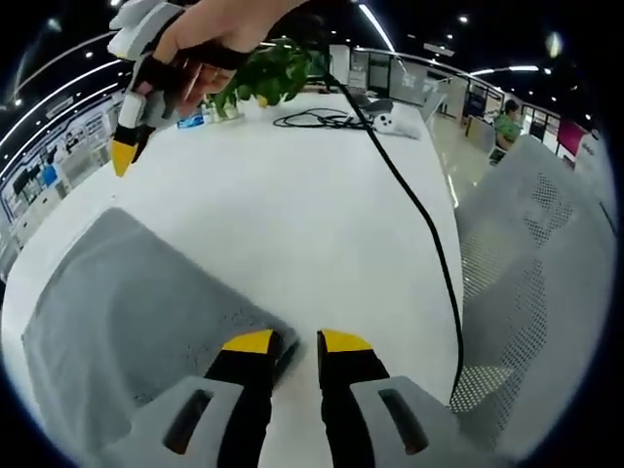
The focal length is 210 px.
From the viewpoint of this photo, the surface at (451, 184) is 2115 millimetres away.
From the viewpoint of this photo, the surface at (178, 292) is 155 millimetres away.
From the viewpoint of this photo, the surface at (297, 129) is 501 millimetres away.
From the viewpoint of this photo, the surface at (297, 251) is 194 millimetres away.
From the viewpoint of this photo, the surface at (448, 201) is 257 millimetres away.
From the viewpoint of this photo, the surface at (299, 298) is 158 millimetres away.
